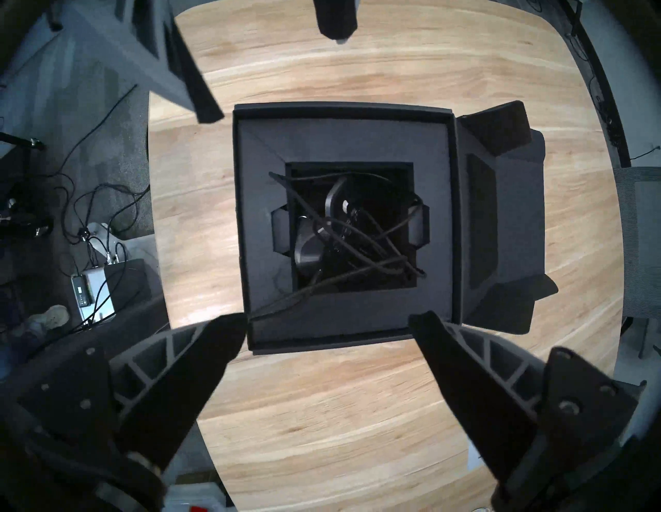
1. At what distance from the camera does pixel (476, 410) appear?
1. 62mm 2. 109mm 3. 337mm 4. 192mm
1. 62mm
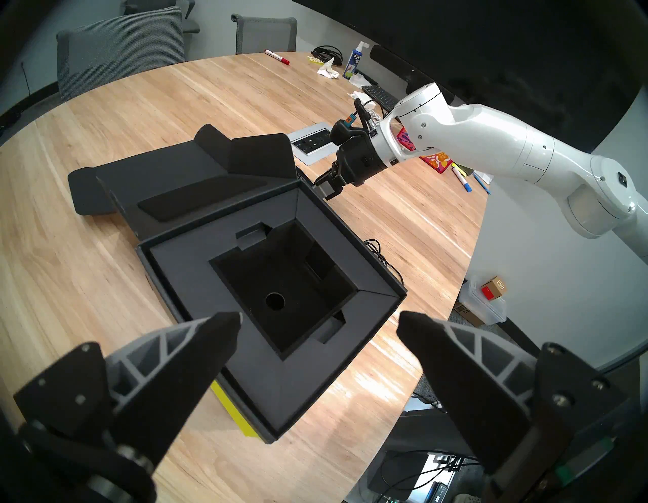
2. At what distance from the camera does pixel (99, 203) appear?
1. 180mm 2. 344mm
2. 344mm
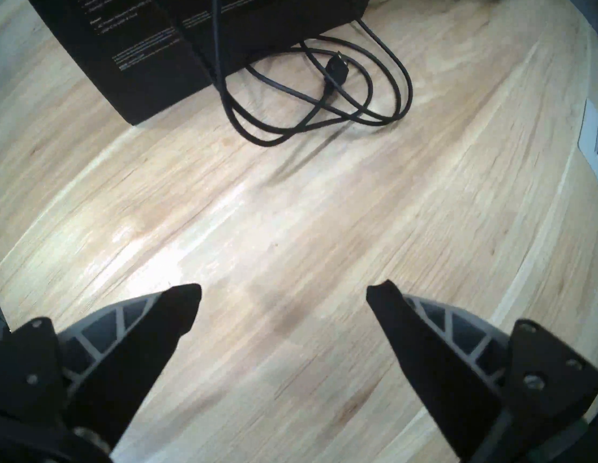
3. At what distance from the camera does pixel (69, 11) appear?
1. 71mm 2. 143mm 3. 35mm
1. 71mm
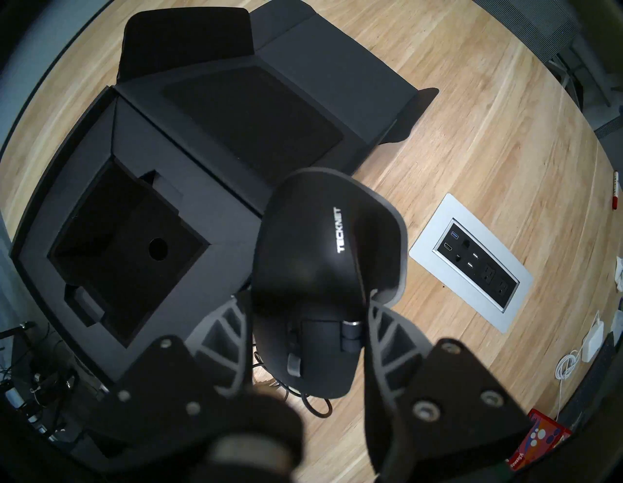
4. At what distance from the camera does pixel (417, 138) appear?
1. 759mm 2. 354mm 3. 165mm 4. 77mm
2. 354mm
